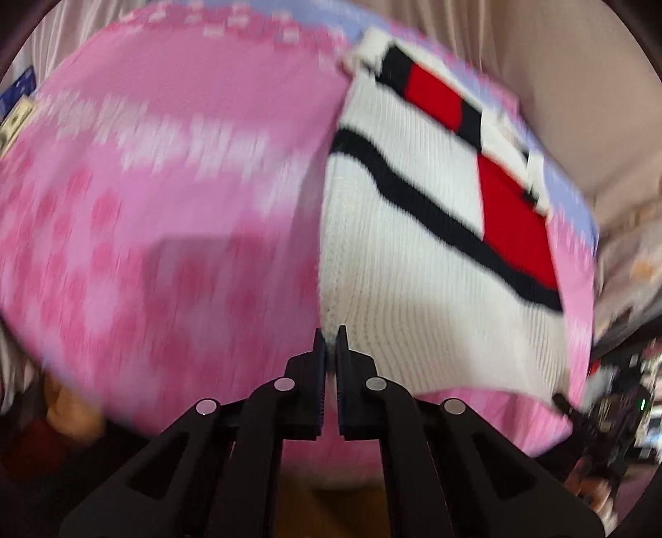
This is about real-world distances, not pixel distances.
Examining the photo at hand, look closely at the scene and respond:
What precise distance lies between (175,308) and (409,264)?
0.703 feet

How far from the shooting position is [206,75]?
0.685ft

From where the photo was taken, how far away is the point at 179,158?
188 mm

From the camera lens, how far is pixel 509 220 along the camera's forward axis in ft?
1.110

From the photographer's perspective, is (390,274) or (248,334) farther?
(390,274)

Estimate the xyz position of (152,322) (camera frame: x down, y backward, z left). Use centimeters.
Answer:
(4.0, -16.0, 13.7)

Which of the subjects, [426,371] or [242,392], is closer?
[242,392]

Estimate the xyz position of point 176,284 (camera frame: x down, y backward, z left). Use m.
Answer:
(0.011, -0.173, 0.119)

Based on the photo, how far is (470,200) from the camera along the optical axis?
12.20 inches

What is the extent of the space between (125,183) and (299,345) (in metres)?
0.215

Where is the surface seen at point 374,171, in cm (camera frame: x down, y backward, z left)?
(-10.6, -25.5, -4.7)

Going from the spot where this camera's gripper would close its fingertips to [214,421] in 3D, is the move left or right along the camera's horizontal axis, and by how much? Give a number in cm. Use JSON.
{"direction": "left", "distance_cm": 3.4}

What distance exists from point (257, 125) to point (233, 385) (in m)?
0.239

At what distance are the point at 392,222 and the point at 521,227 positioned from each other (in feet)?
0.954

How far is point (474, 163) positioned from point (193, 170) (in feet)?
1.290

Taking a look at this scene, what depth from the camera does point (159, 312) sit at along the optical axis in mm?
164

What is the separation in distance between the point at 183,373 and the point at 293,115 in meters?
0.265

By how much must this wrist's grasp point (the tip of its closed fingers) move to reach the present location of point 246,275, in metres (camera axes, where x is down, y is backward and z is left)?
(-0.031, -0.064, 0.066)

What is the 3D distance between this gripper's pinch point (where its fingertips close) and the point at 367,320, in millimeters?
88

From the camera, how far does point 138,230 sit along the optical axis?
0.166 metres

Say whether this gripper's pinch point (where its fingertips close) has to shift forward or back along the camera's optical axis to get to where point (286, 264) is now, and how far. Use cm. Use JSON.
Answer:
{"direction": "forward", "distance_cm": 7.7}

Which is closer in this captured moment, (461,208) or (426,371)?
(426,371)

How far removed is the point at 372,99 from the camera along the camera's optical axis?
0.283 m

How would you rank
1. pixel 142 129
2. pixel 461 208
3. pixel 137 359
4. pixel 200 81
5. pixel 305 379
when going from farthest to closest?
pixel 461 208 > pixel 200 81 > pixel 142 129 > pixel 137 359 > pixel 305 379

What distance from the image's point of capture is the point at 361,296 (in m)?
0.216

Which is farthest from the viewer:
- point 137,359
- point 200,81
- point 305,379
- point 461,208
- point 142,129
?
point 461,208

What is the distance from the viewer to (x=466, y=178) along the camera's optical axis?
32.0 cm
